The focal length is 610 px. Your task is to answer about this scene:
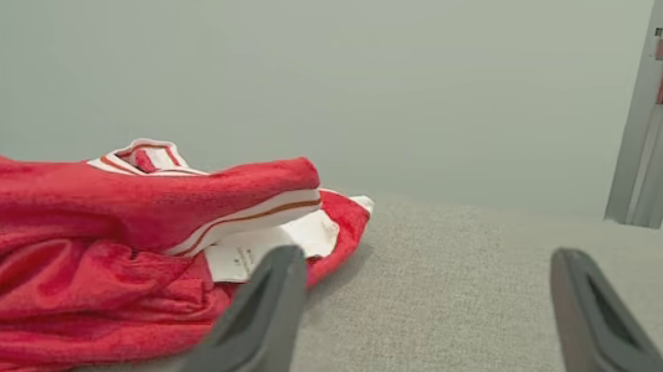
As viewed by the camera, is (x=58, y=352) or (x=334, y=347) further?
(x=334, y=347)

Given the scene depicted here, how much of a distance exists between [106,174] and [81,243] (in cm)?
3.6

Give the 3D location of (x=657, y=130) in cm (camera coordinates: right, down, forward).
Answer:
(42.7, -7.4, 75.7)

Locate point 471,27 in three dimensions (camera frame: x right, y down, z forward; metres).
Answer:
(0.178, -0.201, 0.773)

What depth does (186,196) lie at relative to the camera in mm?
308

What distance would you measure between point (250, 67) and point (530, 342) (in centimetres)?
62.9

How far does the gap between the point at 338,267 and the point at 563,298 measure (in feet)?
1.031

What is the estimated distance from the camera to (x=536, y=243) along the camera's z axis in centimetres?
45.0

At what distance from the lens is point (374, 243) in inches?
17.49

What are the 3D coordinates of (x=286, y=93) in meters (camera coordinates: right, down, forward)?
(-0.060, -0.126, 0.863)

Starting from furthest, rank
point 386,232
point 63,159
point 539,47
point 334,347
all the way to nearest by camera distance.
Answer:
point 63,159
point 539,47
point 386,232
point 334,347

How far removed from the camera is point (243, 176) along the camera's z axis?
0.317 m

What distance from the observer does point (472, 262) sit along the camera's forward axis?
415mm

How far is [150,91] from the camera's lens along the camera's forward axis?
0.909 metres

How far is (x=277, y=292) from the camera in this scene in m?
0.094

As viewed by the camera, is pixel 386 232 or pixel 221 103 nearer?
pixel 386 232

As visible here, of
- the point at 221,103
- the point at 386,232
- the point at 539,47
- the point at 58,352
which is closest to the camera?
the point at 58,352

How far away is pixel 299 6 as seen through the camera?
2.679 ft

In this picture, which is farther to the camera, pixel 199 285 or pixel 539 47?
pixel 539 47

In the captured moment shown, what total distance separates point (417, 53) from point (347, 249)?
47.5 centimetres

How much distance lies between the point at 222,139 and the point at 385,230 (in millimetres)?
496

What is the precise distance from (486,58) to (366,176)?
23.2 cm

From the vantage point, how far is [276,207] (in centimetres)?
32.7
